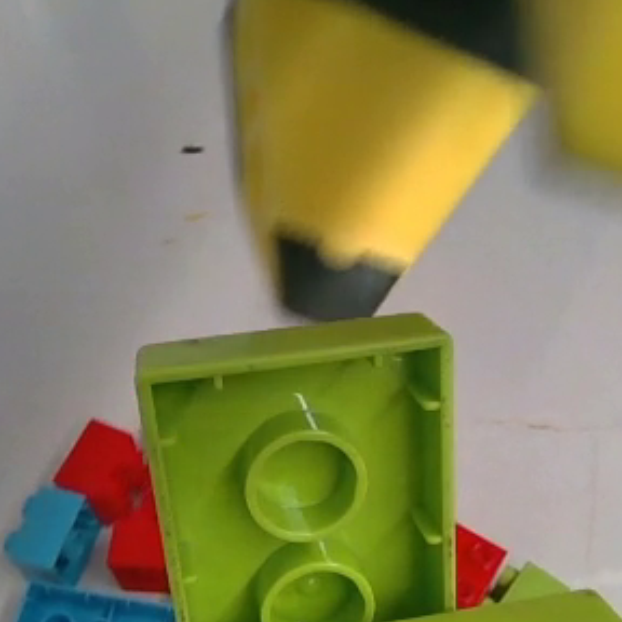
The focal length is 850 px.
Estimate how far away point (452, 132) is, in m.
0.15
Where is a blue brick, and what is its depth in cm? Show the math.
Location: (50, 543)
Endpoints: (35, 577), (73, 492)
Apparent size = √((73 − 35)² + (577 − 492)²) = 93 px
True size ≈ 3.5 cm
Depth = focal length × true size ÷ apparent size = 850 × 3.5 ÷ 93 = 32.0 cm
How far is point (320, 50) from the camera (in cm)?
14.5
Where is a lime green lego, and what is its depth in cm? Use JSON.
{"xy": [301, 441], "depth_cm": 9.7}
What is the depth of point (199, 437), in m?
0.10
